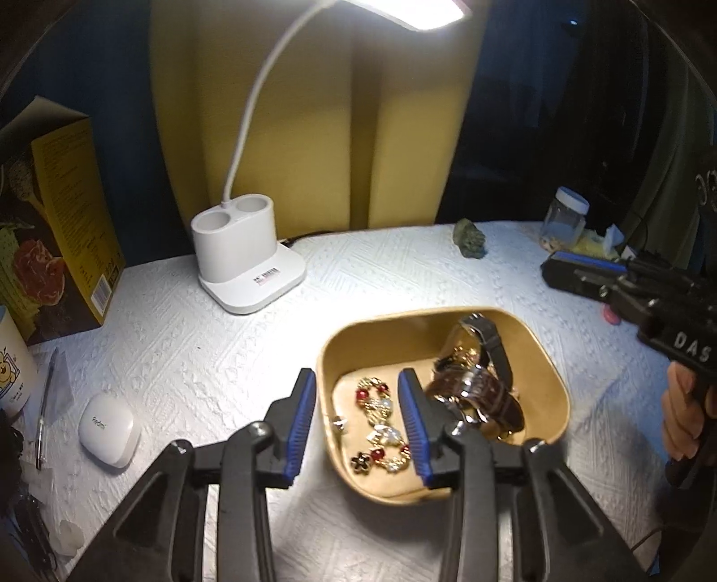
| estimated depth of the white desk lamp at (242, 255) (cm) | 26 |
| depth at the jar at (564, 220) (cm) | 35 |
| the surface at (293, 353) vs the tan tray at (544, 358) nearer camera | tan tray at (544, 358) |
| spatial distance the jar at (564, 220) to the tan tray at (544, 358) (cm) | 33 |
| measured depth of the surface at (340, 297) (cm) | 28 |
| less depth (the surface at (439, 286) vs the surface at (264, 451)) | surface at (264, 451) |
